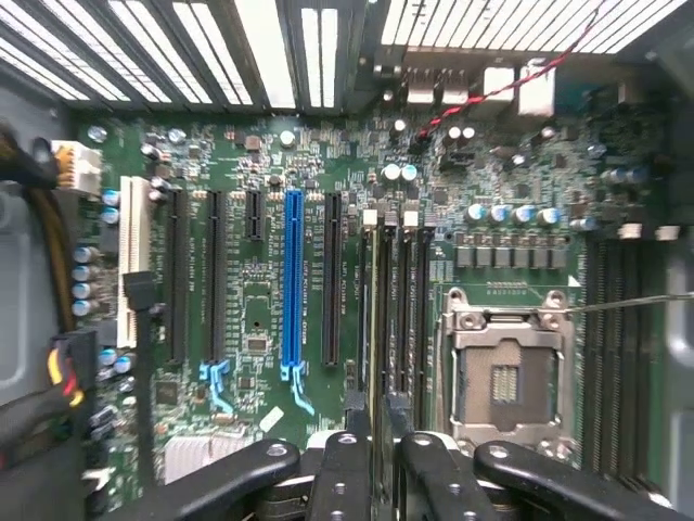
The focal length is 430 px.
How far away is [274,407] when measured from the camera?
229 millimetres

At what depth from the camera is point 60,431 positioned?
199mm

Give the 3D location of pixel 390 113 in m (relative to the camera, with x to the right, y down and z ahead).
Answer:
(0.025, -0.083, 0.232)

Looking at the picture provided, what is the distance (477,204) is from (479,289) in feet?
0.151

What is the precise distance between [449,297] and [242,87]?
14.8cm

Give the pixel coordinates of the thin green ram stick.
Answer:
(374, 391)

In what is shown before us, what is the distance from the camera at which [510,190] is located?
23.5cm

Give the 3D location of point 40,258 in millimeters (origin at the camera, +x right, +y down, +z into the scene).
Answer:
(-151, -3, 209)

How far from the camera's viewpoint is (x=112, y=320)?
224 millimetres

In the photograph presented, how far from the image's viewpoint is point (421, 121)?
0.759 feet

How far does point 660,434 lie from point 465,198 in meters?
0.172

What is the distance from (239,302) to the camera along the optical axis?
229 mm

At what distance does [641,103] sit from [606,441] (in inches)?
7.45

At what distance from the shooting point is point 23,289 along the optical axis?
0.650 feet

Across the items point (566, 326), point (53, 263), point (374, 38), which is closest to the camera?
point (374, 38)

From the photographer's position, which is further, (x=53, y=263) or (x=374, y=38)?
(x=53, y=263)

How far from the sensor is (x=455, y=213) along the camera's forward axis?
0.233 m
